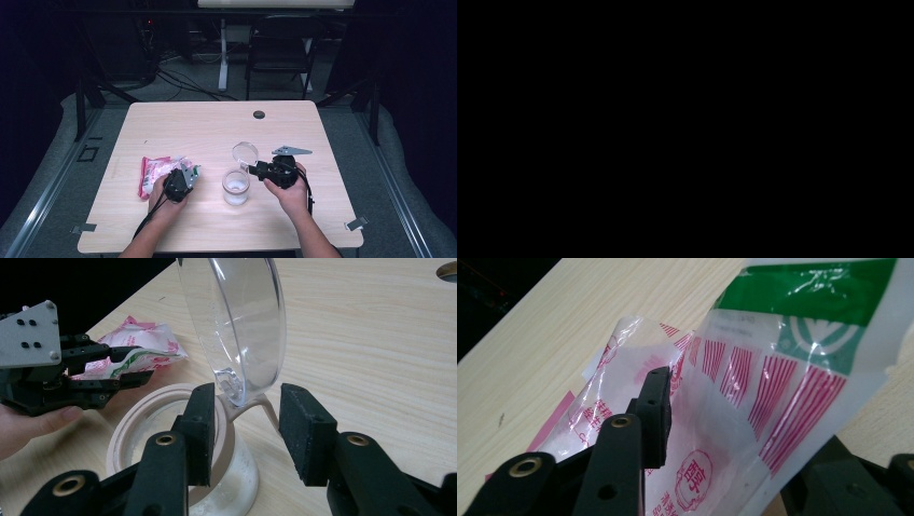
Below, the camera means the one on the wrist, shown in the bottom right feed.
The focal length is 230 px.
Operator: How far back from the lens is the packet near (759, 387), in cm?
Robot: Approximately 6.3cm.
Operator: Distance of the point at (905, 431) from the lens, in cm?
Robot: Approximately 9.3cm.
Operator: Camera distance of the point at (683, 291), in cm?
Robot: Approximately 19.1cm.
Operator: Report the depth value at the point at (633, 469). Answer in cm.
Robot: Approximately 5.0cm.
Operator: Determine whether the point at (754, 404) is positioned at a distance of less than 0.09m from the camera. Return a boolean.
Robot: True
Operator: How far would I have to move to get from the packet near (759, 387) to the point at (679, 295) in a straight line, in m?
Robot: Approximately 0.151m.
